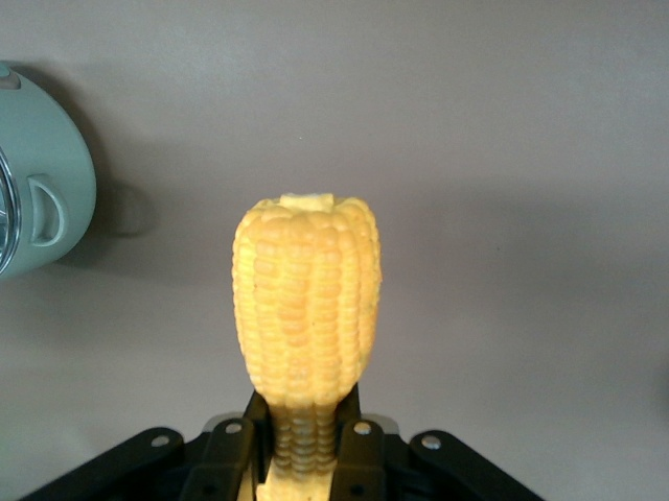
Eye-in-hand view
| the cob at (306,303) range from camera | 115 mm |
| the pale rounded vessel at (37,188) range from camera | 424 mm |
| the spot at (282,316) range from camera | 116 mm |
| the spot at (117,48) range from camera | 461 mm |
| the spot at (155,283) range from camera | 552 mm |
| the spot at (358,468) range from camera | 95 mm |
